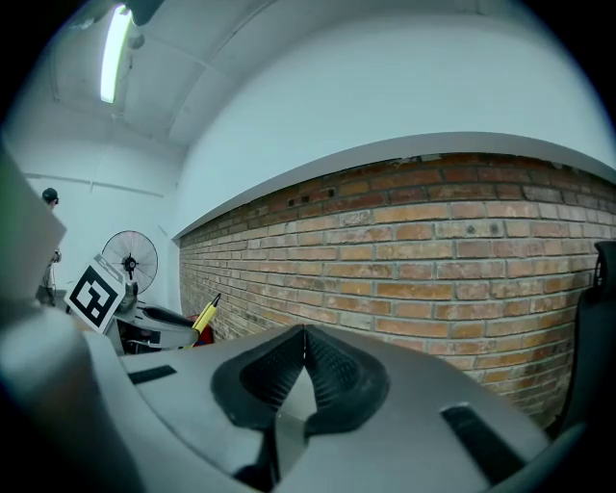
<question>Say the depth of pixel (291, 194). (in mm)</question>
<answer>629 mm.</answer>
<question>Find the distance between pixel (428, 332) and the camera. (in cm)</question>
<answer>31.7 cm.</answer>
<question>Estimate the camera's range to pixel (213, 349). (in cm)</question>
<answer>6.2 cm.</answer>
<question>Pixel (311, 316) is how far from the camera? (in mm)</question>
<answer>532 mm.</answer>
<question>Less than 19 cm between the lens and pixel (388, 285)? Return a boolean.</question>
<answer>False</answer>
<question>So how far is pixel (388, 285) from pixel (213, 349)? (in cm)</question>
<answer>45.2 cm.</answer>
